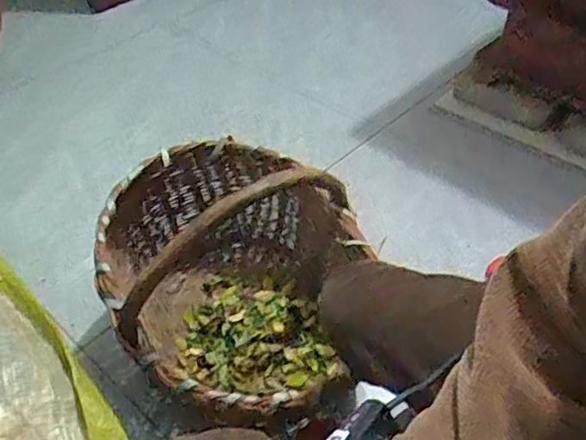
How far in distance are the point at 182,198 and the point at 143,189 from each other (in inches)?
3.52

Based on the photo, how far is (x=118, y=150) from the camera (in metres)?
1.560

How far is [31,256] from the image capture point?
1.106 metres

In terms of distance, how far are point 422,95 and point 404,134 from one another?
0.176m

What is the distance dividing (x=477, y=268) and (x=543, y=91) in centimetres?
46.6

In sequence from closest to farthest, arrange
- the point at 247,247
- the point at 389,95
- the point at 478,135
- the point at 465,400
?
the point at 465,400 < the point at 247,247 < the point at 478,135 < the point at 389,95

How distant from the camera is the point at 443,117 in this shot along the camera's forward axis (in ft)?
4.416

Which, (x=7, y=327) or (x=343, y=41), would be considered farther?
(x=343, y=41)

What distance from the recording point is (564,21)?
1.256 meters

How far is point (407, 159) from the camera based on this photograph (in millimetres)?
1259

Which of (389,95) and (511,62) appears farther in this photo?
(389,95)

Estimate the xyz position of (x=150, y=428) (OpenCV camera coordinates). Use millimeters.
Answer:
(-201, 294, 819)

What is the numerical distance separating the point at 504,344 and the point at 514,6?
116.9cm

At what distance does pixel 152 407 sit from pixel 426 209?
63.7 centimetres

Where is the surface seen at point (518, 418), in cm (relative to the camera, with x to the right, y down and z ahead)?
(11.3, 9.9, 29.1)

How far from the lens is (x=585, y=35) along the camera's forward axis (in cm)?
124.9

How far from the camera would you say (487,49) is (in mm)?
1343

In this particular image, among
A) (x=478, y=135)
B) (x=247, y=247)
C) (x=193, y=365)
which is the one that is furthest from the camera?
(x=478, y=135)

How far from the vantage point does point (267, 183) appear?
0.646 meters

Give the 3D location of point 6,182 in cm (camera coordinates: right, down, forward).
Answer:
(-60.9, -8.0, 123.5)

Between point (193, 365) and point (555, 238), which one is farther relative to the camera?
point (193, 365)

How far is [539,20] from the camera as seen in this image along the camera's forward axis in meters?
1.263

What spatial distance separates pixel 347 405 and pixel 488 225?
539mm
